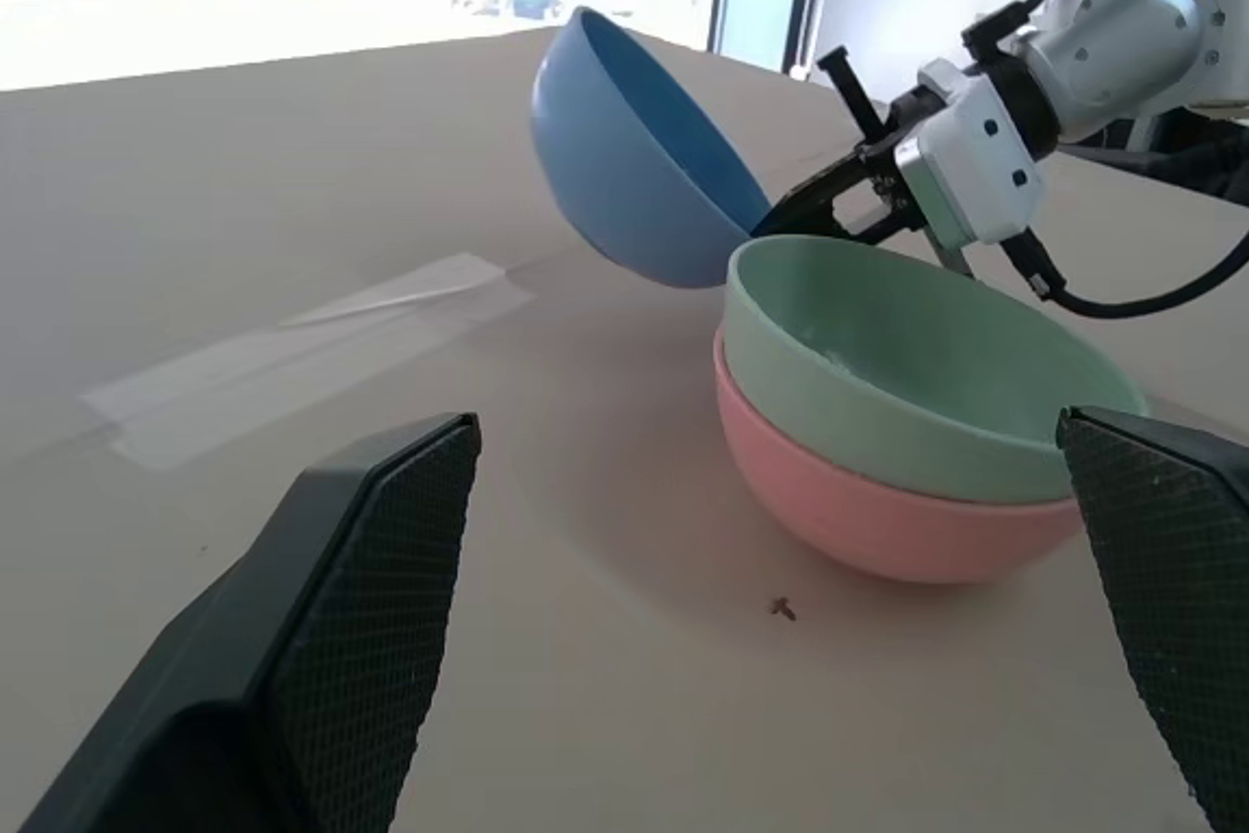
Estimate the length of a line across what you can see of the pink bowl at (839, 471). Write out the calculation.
True size ~ 9.9 cm
Edge pixels: (721, 412), (1022, 562)
Size in pixels = sqrt((1022 - 721)**2 + (562 - 412)**2) = 336 px
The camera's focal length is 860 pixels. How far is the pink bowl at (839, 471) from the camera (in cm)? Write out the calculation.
Distance = focal length * true size / size in pixels = 860 * 9.9 / 336 = 25.3 cm
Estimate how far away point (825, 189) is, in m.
0.35
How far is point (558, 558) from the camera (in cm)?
26.9
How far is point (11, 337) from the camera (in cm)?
34.1
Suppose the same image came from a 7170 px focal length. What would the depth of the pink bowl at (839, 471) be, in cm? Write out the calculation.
Distance = focal length * true size / size in pixels = 7170 * 9.9 / 336 = 211.3 cm
